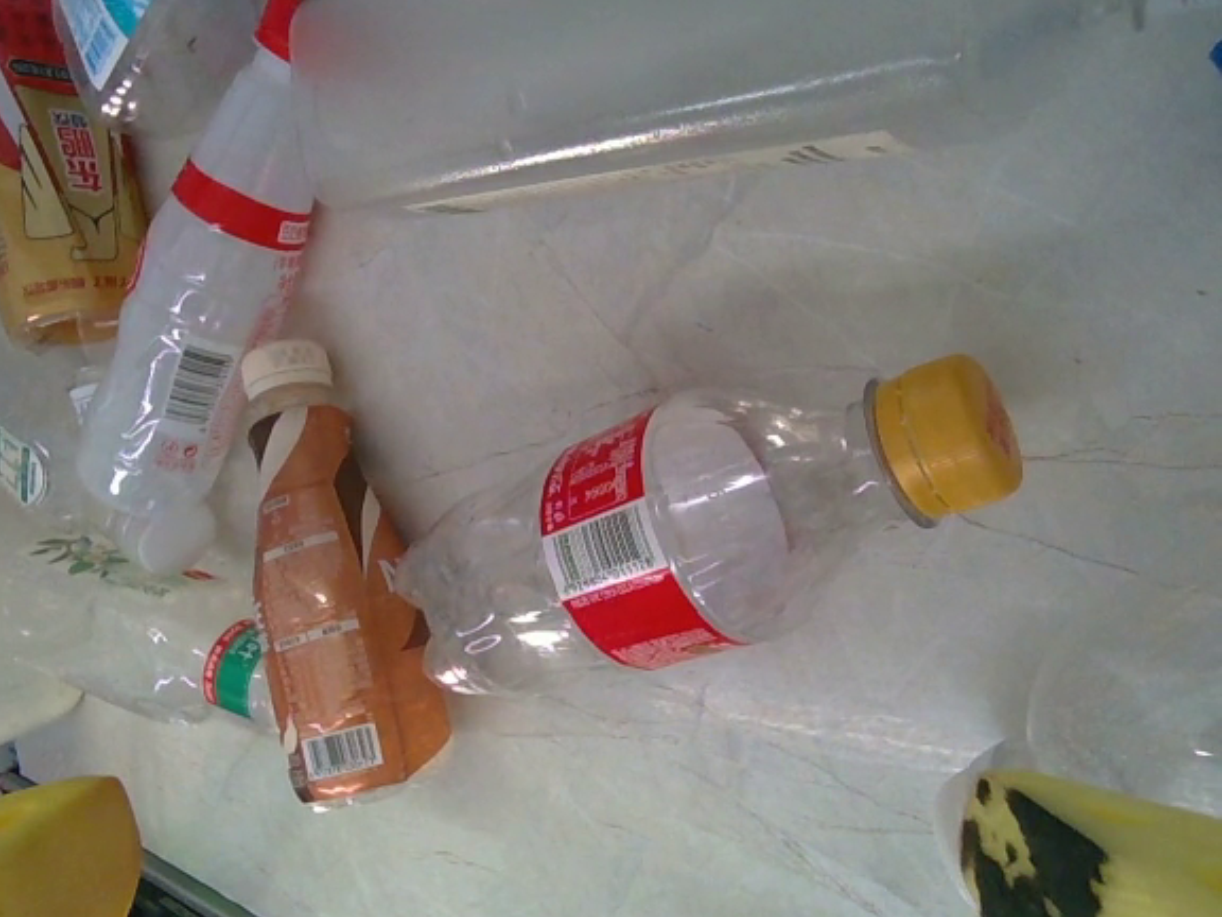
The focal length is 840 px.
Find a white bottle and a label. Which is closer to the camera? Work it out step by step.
White bottle: pixel (211, 298), depth ≈ 29.5 cm
Label: pixel (620, 595), depth ≈ 18.5 cm
Compare the depths: 18.5 < 29.5
Closer to the camera: label
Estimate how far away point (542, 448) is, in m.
0.268
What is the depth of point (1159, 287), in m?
0.163
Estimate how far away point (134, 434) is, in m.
0.323
